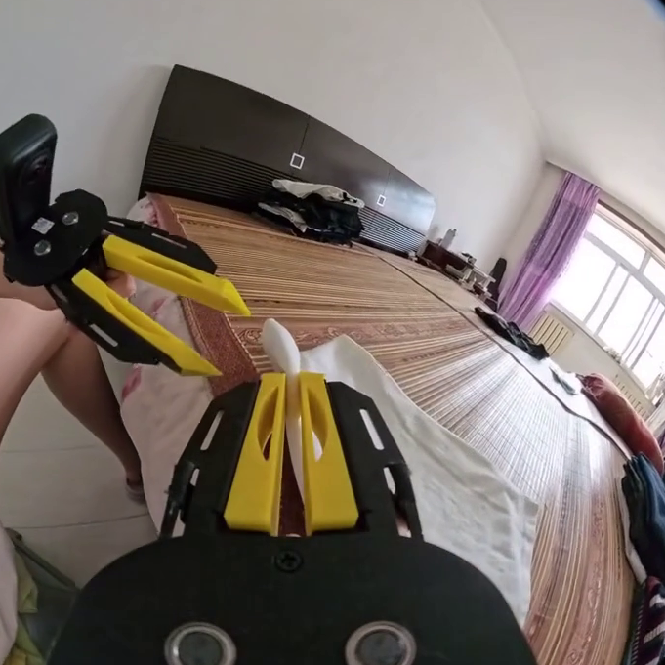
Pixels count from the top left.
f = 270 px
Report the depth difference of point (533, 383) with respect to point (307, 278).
16.5 centimeters

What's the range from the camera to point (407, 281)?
143.7 centimeters

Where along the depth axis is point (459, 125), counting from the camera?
223.8 centimeters

